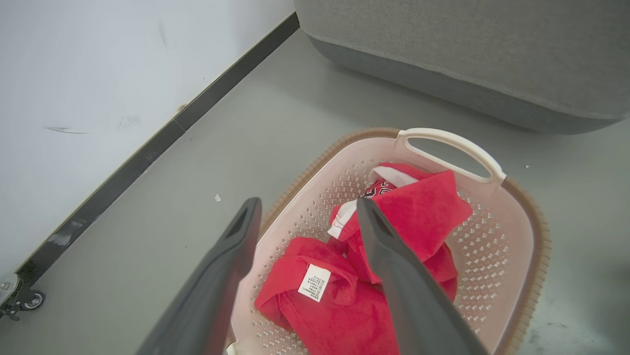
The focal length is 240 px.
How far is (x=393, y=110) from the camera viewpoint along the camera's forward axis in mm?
485

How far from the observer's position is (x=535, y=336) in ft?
0.91

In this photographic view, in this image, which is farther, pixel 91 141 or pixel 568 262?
pixel 91 141

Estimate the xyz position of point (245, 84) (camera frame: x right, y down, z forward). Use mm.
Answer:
(-183, -274, 623)

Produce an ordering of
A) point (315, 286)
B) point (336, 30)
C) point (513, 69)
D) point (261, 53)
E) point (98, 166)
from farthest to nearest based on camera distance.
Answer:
point (261, 53), point (98, 166), point (336, 30), point (513, 69), point (315, 286)

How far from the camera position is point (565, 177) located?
34.1 centimetres

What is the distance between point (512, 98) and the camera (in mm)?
306

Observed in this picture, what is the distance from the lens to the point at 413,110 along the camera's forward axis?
0.47 meters

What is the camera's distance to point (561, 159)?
0.35m

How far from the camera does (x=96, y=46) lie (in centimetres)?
39.1

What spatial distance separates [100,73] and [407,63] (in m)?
0.54

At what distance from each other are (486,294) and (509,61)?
0.27 metres

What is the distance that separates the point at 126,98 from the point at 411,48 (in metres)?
0.54

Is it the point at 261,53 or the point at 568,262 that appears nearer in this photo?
the point at 568,262

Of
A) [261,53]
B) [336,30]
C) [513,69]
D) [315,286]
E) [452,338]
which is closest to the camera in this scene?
[452,338]

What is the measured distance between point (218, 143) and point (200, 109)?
0.400 feet

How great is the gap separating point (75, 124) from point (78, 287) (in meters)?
0.32

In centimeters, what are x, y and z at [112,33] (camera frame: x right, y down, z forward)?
(-36.0, -27.5, 39.9)

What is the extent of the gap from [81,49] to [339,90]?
19.01 inches

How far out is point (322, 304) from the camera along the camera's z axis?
0.844 feet

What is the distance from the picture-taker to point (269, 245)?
26.7 centimetres

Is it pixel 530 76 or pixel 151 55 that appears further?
pixel 151 55

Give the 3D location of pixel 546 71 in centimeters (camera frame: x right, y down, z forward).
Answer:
(26.5, -13.5, 25.9)
